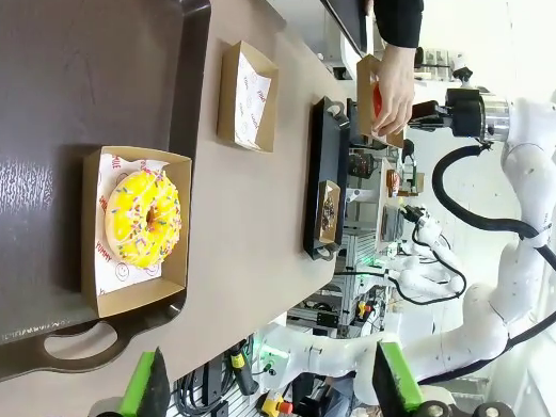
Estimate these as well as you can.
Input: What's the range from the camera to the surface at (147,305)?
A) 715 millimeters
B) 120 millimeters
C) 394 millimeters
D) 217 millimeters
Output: C) 394 millimeters
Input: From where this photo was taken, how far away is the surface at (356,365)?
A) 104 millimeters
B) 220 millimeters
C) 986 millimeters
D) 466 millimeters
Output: C) 986 millimeters
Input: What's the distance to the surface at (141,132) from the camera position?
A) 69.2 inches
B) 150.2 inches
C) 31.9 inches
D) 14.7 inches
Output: D) 14.7 inches
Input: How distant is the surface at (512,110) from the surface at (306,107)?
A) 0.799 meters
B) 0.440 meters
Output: B) 0.440 meters
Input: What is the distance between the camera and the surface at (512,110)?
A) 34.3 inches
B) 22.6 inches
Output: B) 22.6 inches
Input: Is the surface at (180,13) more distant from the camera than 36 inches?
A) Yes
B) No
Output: B) No
